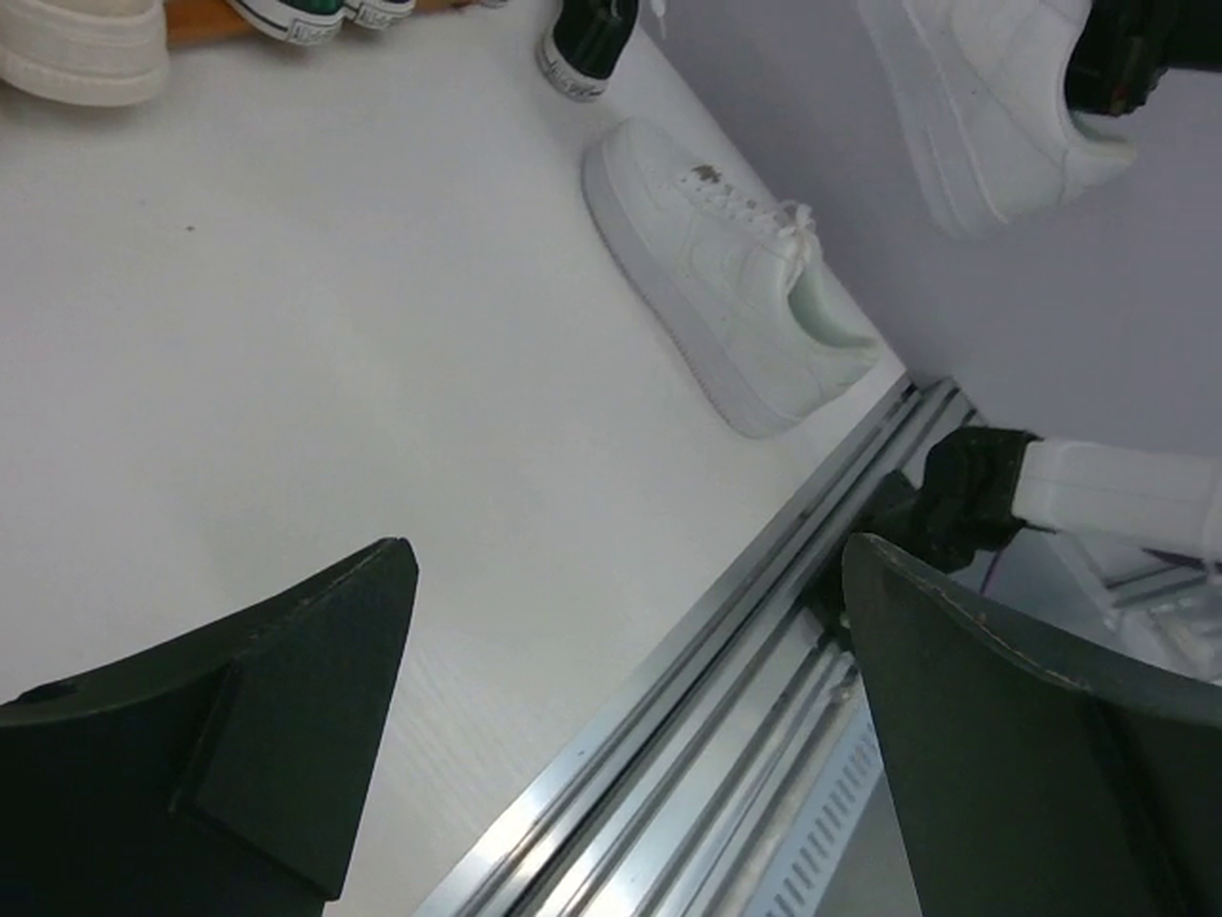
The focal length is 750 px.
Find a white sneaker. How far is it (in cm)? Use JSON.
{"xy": [770, 333], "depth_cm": 51.8}
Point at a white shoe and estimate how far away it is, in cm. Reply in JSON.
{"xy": [83, 52], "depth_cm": 33.2}
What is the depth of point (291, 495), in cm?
35.6
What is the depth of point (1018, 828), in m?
0.08
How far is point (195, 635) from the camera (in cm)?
9.6
